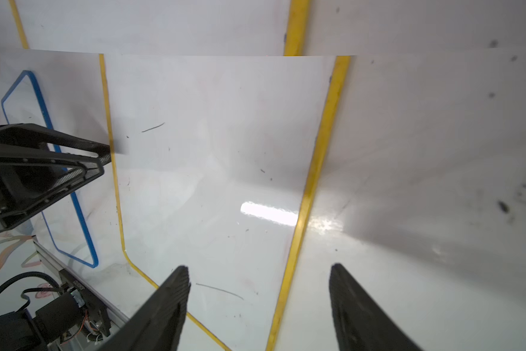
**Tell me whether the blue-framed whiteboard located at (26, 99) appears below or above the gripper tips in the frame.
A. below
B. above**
B.

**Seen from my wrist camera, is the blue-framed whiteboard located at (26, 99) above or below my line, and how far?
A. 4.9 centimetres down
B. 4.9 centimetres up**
B.

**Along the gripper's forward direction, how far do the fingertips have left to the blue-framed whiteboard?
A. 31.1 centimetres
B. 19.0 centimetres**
B.

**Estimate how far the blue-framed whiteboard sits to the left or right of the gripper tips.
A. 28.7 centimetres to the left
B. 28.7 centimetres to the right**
A.

